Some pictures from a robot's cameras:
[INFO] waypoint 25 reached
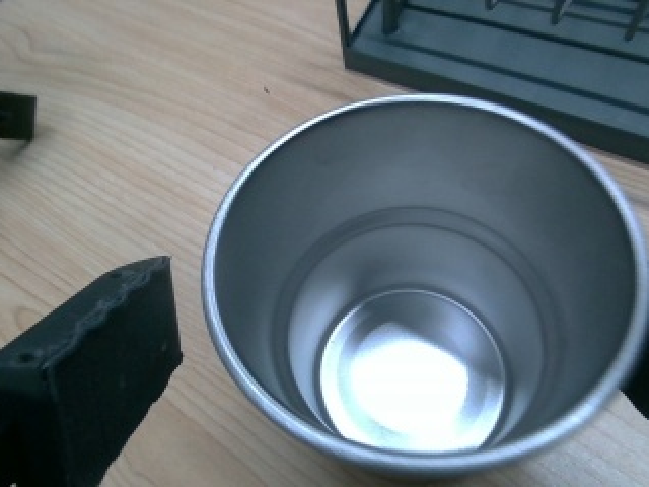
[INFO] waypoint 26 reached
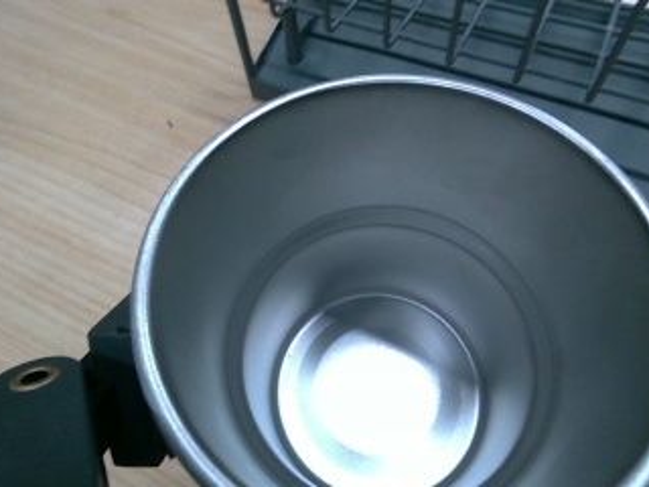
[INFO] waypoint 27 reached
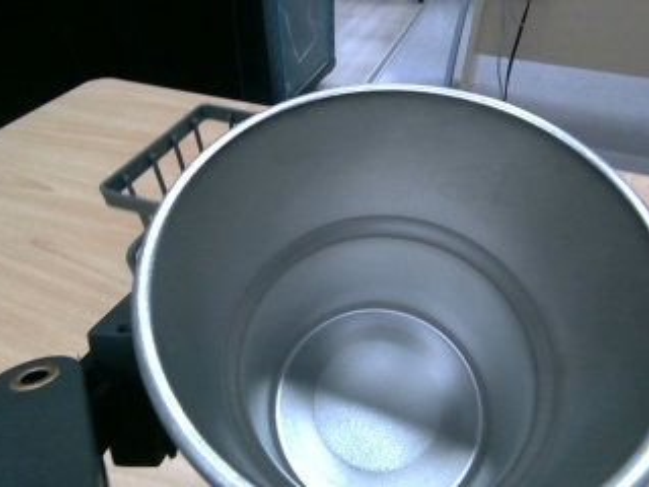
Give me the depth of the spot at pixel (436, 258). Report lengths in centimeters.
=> 9.5 cm
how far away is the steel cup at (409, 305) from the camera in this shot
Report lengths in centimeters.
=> 10.8 cm
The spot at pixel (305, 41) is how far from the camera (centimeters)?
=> 174.1 cm
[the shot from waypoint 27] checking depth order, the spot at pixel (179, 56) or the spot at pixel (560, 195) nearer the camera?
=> the spot at pixel (560, 195)
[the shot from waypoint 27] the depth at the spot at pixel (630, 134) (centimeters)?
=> 160.9 cm
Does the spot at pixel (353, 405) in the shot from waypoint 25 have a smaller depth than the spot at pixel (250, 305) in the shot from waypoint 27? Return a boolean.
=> false
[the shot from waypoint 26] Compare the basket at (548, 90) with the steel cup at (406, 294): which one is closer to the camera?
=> the steel cup
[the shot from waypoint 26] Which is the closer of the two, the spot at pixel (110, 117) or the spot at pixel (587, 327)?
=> the spot at pixel (587, 327)
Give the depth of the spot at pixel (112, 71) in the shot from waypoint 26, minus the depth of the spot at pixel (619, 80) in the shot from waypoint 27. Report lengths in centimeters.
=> -168.1 cm
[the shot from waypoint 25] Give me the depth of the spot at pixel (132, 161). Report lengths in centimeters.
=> 23.5 cm
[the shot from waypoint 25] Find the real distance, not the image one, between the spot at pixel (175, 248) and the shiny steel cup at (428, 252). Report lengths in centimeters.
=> 11.8 cm
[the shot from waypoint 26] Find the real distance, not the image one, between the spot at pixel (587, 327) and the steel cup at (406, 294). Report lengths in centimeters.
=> 4.7 cm
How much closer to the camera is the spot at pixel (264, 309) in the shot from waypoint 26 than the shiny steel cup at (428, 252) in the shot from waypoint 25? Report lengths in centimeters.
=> 3.9 cm
